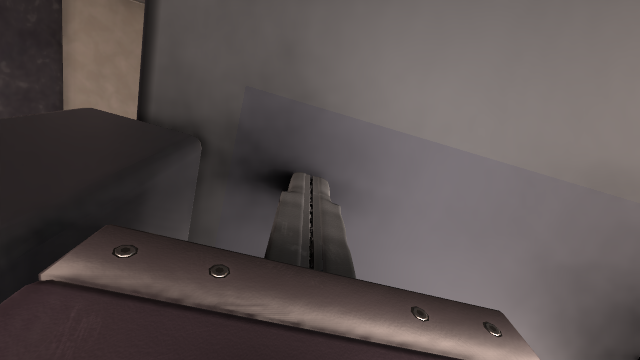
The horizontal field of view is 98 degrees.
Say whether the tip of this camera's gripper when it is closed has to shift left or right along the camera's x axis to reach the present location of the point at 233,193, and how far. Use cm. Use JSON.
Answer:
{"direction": "left", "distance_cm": 4.8}

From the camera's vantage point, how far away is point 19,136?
103 mm

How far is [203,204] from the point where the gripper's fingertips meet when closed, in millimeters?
69

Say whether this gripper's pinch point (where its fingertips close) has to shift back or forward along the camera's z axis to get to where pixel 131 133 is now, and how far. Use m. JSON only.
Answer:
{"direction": "back", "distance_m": 0.047}

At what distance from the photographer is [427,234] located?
0.198m

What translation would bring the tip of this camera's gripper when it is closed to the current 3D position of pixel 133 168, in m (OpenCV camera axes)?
(-0.063, -0.012, -0.077)

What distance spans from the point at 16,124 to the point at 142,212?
60mm

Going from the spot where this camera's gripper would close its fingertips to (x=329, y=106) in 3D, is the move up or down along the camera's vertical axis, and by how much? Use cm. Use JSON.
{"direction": "up", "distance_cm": 5.1}

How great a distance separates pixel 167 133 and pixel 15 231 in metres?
0.097

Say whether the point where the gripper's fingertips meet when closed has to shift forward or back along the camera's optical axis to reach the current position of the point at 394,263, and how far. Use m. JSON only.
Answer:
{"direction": "forward", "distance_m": 0.020}

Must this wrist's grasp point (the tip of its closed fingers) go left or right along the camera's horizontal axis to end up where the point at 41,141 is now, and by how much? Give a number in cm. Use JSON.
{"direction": "left", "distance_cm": 9.5}

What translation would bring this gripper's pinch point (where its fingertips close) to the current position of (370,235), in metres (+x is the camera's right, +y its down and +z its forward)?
(0.044, 0.032, 0.012)

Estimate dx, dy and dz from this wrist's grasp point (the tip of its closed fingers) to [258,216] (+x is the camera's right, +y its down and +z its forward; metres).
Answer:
(-0.033, 0.017, 0.005)

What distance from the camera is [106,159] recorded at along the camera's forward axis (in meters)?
0.106

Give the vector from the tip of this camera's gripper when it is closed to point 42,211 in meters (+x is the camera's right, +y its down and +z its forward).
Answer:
(-0.063, 0.001, -0.113)

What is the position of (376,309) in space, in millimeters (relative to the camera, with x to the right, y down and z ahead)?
(14, 31, 68)

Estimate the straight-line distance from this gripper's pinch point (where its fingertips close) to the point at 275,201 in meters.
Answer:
0.022

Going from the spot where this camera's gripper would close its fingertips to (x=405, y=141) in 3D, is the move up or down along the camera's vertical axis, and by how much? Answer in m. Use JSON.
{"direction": "up", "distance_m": 0.032}

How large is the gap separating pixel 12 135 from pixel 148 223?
2.18 inches

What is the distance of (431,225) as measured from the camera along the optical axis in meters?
0.196
